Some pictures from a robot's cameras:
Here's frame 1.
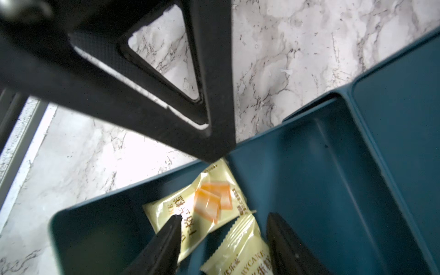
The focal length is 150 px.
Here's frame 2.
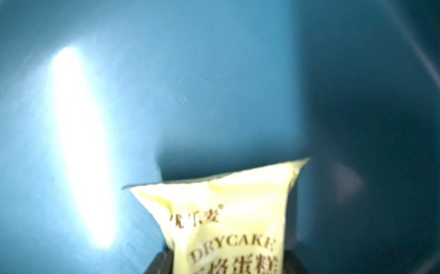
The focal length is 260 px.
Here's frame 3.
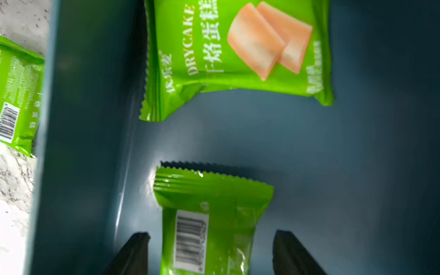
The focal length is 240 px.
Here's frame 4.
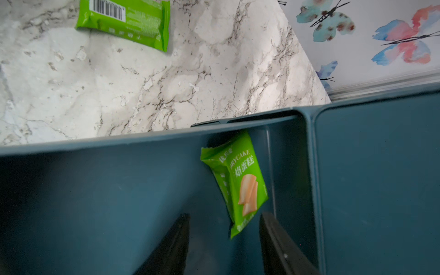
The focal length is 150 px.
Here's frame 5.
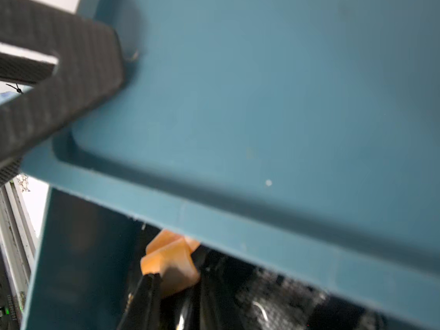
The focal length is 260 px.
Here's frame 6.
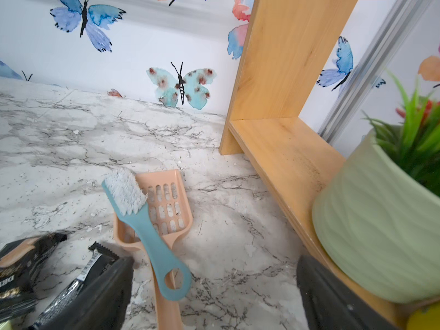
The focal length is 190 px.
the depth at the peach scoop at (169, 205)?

256 mm

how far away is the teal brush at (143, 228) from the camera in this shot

198 mm

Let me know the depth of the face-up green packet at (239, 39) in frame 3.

89 mm

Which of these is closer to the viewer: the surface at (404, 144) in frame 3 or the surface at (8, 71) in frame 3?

The surface at (404, 144) in frame 3

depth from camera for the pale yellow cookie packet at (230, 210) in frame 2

81 mm

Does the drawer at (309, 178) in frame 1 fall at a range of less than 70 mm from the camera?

No

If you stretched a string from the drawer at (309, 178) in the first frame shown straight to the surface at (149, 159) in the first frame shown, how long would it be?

155 mm

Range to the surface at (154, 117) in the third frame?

94 mm

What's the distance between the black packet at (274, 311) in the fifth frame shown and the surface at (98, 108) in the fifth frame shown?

80 mm

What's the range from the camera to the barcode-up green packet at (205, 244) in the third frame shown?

110 mm

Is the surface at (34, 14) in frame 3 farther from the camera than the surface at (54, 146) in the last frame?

No

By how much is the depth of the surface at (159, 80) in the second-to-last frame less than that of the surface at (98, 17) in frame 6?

280 mm

